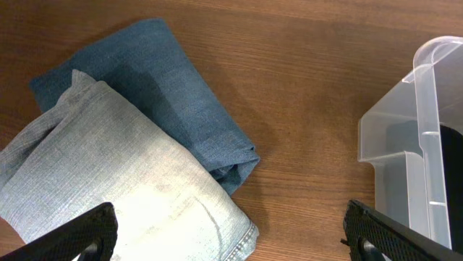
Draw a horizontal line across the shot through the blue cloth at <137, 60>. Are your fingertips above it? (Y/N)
N
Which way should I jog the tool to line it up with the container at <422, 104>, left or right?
Right
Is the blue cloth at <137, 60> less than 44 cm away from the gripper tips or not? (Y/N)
Y
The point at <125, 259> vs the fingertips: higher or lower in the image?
Lower
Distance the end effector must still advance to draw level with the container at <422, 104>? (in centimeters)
9.8 cm
